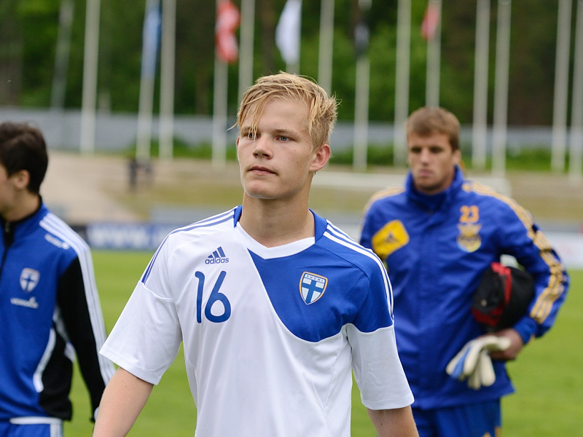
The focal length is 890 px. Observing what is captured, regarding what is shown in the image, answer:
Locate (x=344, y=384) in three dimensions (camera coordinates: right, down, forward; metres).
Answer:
(0.17, 0.54, 2.86)

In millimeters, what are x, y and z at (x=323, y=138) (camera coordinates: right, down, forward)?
(102, -260, 2880)

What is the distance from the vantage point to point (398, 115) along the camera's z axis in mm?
47575

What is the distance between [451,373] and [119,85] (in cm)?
5309

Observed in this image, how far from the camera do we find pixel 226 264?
2803mm

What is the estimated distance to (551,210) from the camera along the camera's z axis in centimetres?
4021

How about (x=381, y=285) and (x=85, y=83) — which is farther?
(x=85, y=83)

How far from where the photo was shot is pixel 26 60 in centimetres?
5906

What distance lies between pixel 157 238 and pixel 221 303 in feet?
77.8

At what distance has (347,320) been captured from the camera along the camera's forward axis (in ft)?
9.20

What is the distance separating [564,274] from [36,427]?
2.89 meters

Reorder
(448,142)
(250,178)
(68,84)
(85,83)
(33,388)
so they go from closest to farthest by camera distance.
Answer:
(250,178), (33,388), (448,142), (85,83), (68,84)

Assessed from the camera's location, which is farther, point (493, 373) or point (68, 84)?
point (68, 84)

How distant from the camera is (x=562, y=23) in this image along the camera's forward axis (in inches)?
1864

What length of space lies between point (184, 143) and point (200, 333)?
154 ft

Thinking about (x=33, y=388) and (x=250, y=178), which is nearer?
(x=250, y=178)

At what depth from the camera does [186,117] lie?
170 ft

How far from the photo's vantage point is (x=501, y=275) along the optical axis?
459 centimetres

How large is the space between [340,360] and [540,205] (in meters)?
39.7

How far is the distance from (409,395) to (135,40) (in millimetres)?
56372

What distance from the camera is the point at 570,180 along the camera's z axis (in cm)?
4407

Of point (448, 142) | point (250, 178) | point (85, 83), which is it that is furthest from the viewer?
point (85, 83)

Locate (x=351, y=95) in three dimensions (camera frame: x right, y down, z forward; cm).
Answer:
(347, -709, 5146)
